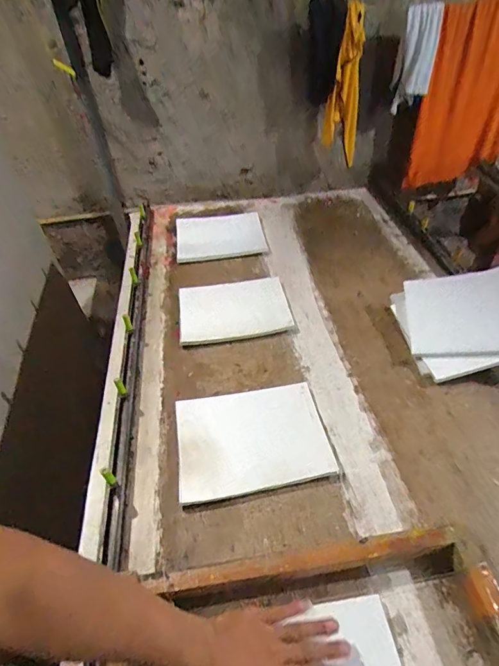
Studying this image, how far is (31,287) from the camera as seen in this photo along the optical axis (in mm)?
1549

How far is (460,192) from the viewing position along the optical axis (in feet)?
6.954

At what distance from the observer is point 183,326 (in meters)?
0.941

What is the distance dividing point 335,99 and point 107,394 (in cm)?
149.2

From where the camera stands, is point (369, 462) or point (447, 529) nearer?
point (447, 529)

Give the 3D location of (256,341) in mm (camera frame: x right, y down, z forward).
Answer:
(15, 20, 916)

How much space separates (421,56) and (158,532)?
6.065 feet

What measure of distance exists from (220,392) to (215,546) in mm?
284

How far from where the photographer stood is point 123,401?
0.763 meters

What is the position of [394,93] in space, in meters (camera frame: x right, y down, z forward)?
(0.595, -0.986, 1.643)

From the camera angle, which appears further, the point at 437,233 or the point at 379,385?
the point at 437,233

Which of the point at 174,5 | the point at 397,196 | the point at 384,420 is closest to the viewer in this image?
the point at 384,420

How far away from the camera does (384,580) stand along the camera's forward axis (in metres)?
0.568

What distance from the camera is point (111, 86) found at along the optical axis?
1.565 m

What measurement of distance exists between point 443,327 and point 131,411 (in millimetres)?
677

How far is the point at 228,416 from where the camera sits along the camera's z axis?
75.9cm

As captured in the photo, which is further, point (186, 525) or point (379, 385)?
point (379, 385)

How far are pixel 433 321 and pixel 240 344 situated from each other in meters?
0.430

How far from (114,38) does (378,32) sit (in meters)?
1.051

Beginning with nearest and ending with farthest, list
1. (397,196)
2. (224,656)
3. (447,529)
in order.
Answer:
(224,656), (447,529), (397,196)

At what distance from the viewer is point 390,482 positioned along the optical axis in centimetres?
67.2

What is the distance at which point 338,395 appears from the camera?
804 mm

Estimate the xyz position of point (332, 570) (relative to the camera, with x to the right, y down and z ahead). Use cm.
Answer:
(11.7, 33.4, 56.3)
